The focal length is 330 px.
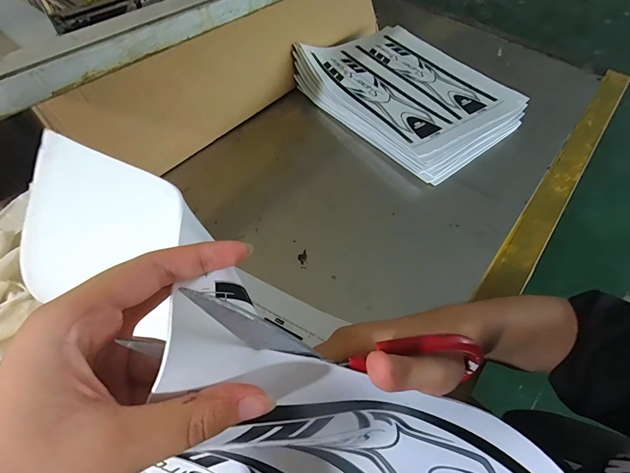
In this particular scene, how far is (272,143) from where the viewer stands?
0.523 metres

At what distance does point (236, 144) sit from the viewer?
0.514 metres

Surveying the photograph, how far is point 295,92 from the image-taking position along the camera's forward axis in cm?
59.8

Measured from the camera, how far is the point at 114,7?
326 mm

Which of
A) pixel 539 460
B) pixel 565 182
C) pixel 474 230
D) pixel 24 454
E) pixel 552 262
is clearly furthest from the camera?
pixel 552 262

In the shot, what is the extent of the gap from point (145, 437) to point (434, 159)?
18.04 inches

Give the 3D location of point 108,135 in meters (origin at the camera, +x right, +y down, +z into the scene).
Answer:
(-0.256, -0.126, 0.410)

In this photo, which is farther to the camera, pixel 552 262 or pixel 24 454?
pixel 552 262

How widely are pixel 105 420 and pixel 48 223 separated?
222 millimetres

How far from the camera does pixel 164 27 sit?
0.318 metres

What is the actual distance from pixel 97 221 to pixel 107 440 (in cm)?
22.0

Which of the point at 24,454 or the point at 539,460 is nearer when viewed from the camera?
the point at 24,454

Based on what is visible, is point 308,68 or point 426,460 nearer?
point 426,460

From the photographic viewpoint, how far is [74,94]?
0.380m

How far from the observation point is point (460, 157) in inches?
19.30

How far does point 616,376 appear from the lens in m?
0.269

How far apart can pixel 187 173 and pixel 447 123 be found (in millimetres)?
396

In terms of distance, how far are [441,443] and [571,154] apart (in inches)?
19.28

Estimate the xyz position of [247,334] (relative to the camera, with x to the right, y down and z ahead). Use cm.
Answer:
(-3.0, 4.3, 14.6)

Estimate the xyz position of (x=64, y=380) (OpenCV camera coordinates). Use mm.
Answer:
(-83, 48, 109)

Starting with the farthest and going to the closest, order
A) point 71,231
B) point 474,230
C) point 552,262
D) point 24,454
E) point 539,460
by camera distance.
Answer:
point 552,262
point 474,230
point 71,231
point 539,460
point 24,454

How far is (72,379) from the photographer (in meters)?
0.111

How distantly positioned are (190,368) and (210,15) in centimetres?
36.5
